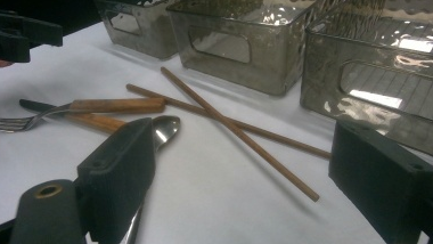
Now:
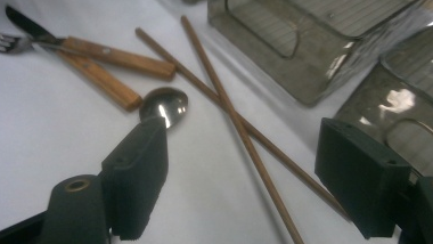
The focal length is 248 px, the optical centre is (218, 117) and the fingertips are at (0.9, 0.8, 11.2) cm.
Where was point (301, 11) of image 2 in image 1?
[244, 24]
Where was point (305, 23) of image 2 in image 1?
[249, 30]
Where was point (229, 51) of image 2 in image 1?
[205, 80]
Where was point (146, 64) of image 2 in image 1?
[139, 103]
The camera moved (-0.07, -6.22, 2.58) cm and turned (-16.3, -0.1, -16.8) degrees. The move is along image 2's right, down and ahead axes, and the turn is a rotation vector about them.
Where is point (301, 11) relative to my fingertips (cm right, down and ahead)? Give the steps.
In image 1: (244, 24)
Lens distortion: small
With the camera's turn undone = (244, 24) rotated by (16.3, 0.1, 16.8) degrees = (290, -53)
Disparity in y = -53 − 11 = -64 px
Pixels from centre = -53 − 117 = -170 px
Depth = (focal length × move down − pixels from centre × move ahead) / disparity = (248 × (-6.22) − (-170) × 2.58) / (-64) = (-1542.56 − (-438.6)) / (-64) = -1103.96 / (-64) = 17.2 cm
Right of the camera = (x − centre x) × depth / focal length = (301 − 218) × 17.2 / 248 = 5.8 cm
Down from the camera = (y − centre y) × depth / focal length = (11 − 117) × 17.2 / 248 = -7.4 cm
From the fingertips = (right, down, depth) − fingertips = (5.8, -7.4, 17.2) − (0.9, 0.8, 11.2) = (4.9, -8.2, 6.0) cm
Is that point where the fingertips would close? no
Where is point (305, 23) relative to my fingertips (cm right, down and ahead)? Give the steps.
In image 1: (249, 30)
Lens distortion: small
With the camera's turn undone = (249, 30) rotated by (16.3, 0.1, 16.8) degrees = (293, -44)
Disparity in y = -44 − 23 = -67 px
Pixels from centre = -44 − 117 = -161 px
Depth = (focal length × move down − pixels from centre × move ahead) / disparity = (248 × (-6.22) − (-161) × 2.58) / (-67) = (-1542.56 − (-415.38)) / (-67) = -1127.18 / (-67) = 16.8 cm
Right of the camera = (x − centre x) × depth / focal length = (305 − 218) × 16.8 / 248 = 5.9 cm
Down from the camera = (y − centre y) × depth / focal length = (23 − 117) × 16.8 / 248 = -6.4 cm
From the fingertips = (right, down, depth) − fingertips = (5.9, -6.4, 16.8) − (0.9, 0.8, 11.2) = (5.0, -7.2, 5.6) cm
Is that point where the fingertips would close? no
